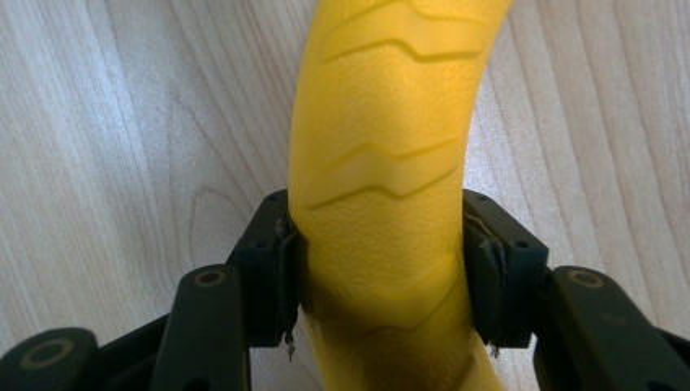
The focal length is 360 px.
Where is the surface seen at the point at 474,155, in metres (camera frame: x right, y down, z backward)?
(0.039, -0.012, -0.107)

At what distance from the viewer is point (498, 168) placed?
0.107m

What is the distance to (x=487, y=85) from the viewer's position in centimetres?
10.5

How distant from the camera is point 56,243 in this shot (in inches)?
4.36

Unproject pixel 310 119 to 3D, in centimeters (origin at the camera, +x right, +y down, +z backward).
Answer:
(-0.6, -1.3, -6.3)

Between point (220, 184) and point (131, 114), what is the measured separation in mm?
34

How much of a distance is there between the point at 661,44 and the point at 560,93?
0.031 m

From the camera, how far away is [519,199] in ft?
0.355

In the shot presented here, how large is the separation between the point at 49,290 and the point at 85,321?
0.015m

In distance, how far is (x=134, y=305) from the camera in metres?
0.113

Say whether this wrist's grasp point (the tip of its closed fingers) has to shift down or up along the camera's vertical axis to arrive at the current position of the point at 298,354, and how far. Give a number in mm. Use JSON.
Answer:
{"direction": "down", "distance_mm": 45}

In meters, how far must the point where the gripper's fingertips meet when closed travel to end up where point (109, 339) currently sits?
0.094

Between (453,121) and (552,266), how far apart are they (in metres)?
0.077

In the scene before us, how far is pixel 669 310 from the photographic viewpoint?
11.1 centimetres

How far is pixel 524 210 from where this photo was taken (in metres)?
0.108

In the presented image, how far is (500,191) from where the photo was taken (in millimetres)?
108

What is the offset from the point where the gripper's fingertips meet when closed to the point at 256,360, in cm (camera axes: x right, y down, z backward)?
(-3.7, 4.7, -0.1)

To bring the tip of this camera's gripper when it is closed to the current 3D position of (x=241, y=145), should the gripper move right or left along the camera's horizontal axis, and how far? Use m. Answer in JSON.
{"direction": "left", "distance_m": 0.040}

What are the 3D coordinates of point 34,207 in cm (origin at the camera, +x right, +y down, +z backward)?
(-9.7, 0.4, -11.0)

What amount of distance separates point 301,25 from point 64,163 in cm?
8.4

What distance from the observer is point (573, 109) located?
0.345 ft

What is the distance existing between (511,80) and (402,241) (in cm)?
7.2
